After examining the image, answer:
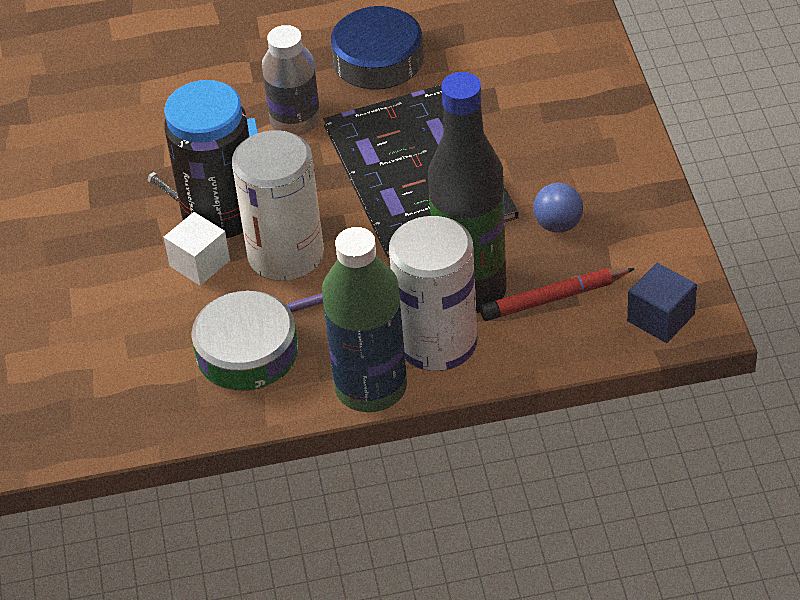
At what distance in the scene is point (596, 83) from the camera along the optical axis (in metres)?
1.904

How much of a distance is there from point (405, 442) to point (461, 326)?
0.960 m

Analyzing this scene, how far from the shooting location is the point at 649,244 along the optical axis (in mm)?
1768

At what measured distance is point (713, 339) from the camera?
1.694m

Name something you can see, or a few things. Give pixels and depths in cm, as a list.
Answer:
- cube [197,248]: 174.5 cm
- bottle [290,82]: 183.3 cm

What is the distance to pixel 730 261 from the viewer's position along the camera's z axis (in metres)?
2.768

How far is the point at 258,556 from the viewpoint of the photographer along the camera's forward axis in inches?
98.33

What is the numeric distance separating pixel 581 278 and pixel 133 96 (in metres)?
0.480

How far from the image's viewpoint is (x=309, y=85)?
6.060 feet

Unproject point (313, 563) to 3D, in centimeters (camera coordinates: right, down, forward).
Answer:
(-10.4, 31.7, 248.6)

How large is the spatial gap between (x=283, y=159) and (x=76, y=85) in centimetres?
34.2

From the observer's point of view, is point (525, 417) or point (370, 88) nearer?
point (370, 88)

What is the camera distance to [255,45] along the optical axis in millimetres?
1966

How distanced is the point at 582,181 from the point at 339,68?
0.261 m

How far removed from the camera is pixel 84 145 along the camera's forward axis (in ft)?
6.198

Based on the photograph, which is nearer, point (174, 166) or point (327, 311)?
point (327, 311)

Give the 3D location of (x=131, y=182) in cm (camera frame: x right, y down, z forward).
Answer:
(-24.1, -10.5, 185.4)

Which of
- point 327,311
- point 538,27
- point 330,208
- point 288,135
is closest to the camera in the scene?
point 327,311
